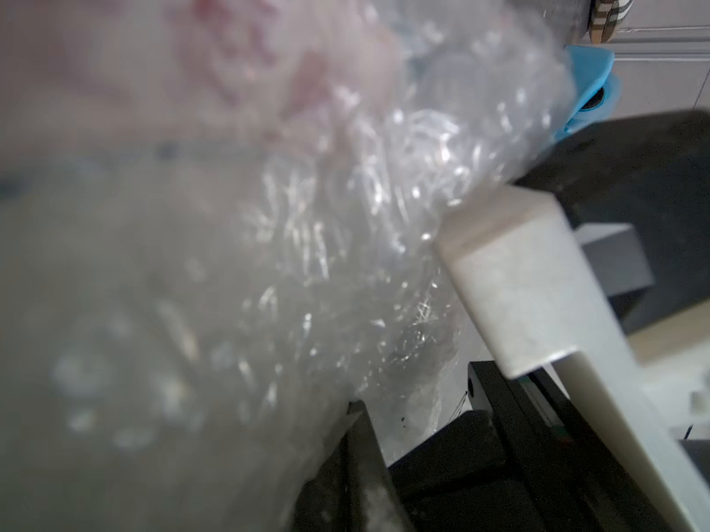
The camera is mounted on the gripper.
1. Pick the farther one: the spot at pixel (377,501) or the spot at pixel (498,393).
spot at pixel (498,393)
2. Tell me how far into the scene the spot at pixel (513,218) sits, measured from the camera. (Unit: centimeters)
5.1
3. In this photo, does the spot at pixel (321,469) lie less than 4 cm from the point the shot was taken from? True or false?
false
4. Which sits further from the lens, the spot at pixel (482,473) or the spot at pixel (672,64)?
spot at pixel (672,64)
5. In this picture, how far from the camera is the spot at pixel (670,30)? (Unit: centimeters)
53.2
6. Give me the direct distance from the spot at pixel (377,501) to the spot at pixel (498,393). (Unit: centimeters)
5.6
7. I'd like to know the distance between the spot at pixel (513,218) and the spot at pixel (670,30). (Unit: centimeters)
80.8
